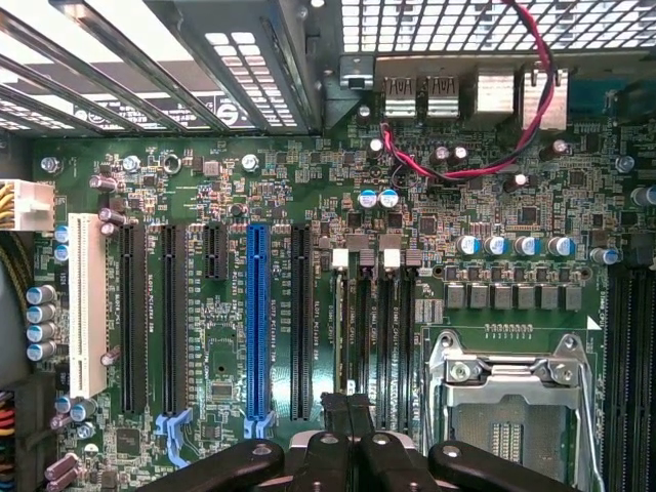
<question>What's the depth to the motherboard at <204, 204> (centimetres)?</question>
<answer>19.6cm</answer>
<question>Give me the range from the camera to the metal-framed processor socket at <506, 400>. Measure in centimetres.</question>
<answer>18.6cm</answer>
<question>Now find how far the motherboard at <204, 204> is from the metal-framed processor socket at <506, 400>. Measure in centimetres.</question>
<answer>17.0cm</answer>
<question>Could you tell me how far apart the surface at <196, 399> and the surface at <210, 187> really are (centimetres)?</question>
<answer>10.5cm</answer>
